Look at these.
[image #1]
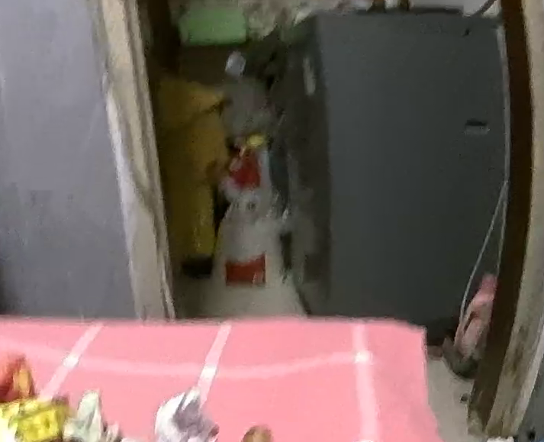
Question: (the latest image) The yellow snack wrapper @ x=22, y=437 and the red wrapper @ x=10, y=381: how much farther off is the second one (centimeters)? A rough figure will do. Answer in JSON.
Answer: {"result_cm": 4}

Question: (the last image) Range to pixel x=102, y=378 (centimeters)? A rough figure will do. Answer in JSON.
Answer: {"result_cm": 30}

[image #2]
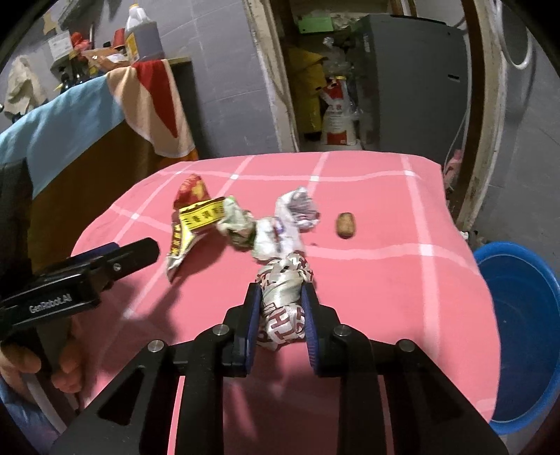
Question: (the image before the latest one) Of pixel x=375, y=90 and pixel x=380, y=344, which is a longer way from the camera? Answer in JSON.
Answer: {"result": "pixel x=375, y=90"}

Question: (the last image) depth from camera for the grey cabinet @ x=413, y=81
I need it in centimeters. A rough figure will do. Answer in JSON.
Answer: {"result_cm": 60}

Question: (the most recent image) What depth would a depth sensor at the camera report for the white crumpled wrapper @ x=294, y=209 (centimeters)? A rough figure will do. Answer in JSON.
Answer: {"result_cm": 17}

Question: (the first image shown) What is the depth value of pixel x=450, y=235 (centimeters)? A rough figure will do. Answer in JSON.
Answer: {"result_cm": 112}

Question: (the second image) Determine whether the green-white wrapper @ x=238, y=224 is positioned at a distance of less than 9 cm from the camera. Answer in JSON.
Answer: {"result": false}

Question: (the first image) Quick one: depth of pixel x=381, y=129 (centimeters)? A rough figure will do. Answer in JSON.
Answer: {"result_cm": 104}

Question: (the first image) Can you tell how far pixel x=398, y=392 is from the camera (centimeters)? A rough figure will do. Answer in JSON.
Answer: {"result_cm": 27}

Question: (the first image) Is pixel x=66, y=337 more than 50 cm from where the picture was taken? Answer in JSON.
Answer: {"result": false}

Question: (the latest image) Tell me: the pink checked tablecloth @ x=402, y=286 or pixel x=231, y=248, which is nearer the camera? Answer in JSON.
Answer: {"result": "pink checked tablecloth @ x=402, y=286"}

